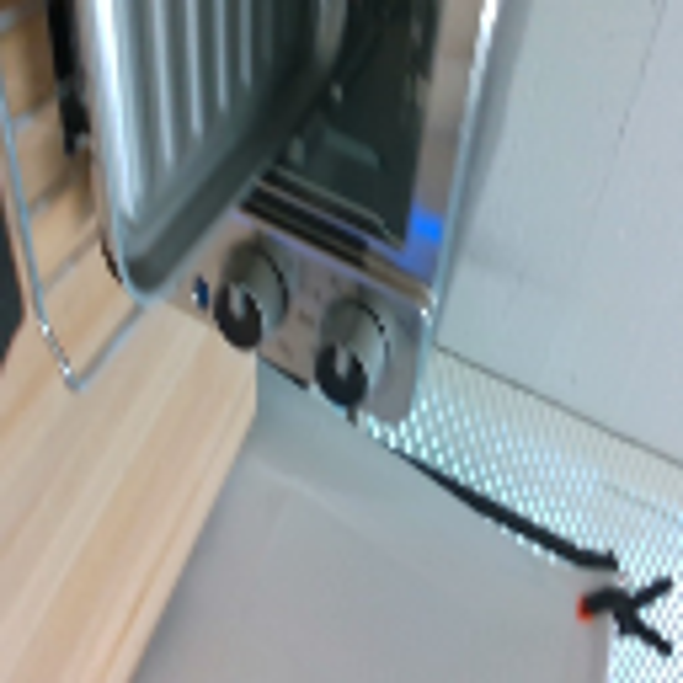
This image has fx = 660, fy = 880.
What's the range from the camera to pixel (200, 488) (mm)? Just the number.
Answer:
661
Give me the range from the camera to pixel (536, 616). Answer in mm. Just the number.
Answer:
703
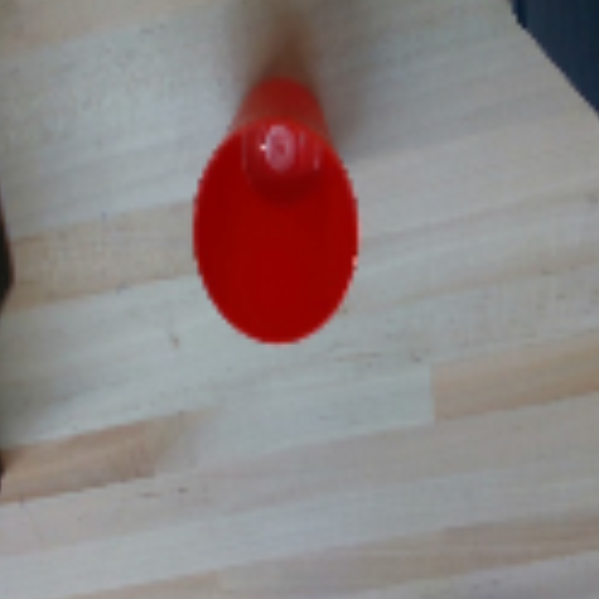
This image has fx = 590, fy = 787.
What's the range from the camera to pixel (374, 128) (mm)? Just the number.
Answer:
328
Give me the range from the camera to pixel (393, 355). Answer in mm. Just the number.
Answer:
381
